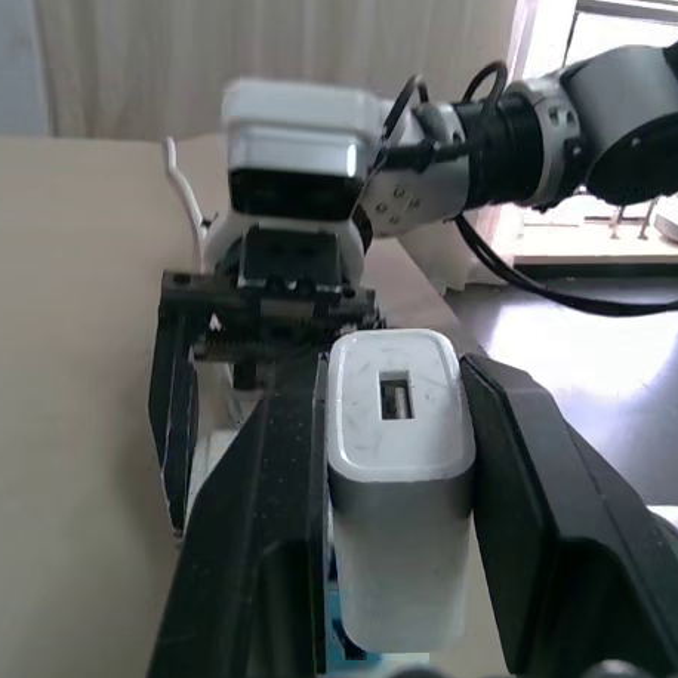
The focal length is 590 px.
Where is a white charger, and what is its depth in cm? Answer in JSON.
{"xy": [397, 486], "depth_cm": 8.0}
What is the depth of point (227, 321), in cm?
21.5
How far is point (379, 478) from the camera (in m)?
0.080
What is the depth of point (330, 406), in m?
0.091
